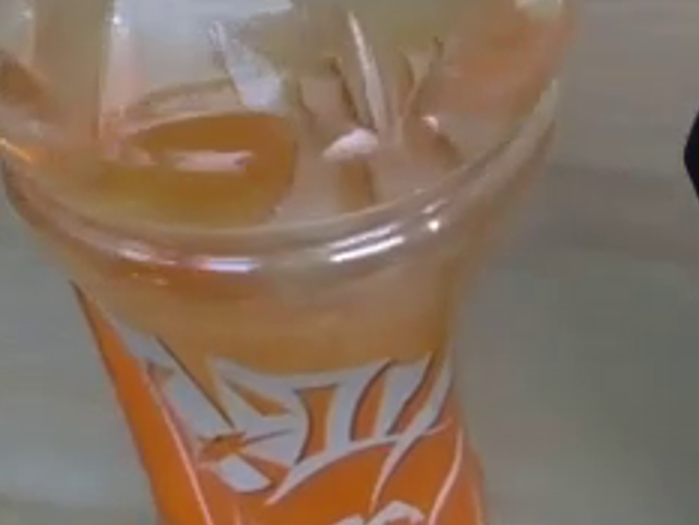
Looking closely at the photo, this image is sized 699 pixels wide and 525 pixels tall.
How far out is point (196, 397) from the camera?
12.0 cm

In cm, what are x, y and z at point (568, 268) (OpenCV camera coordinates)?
(6.0, 0.1, 28.4)

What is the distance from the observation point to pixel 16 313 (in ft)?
0.915

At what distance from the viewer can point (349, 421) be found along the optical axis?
0.127m

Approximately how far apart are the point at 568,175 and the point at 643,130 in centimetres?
3.0

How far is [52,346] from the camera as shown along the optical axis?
10.72 inches

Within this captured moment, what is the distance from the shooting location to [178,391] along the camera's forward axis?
4.73 inches

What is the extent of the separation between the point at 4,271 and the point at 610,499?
178mm

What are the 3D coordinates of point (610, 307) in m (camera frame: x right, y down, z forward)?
(0.069, 0.012, 0.275)

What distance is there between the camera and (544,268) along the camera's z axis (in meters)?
0.284

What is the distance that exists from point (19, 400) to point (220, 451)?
0.499ft

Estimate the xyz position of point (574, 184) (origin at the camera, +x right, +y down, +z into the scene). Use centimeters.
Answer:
(6.6, -2.4, 30.1)

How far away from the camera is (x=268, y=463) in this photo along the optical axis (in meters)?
0.132

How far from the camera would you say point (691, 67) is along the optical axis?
1.080ft

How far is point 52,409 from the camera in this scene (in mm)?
261
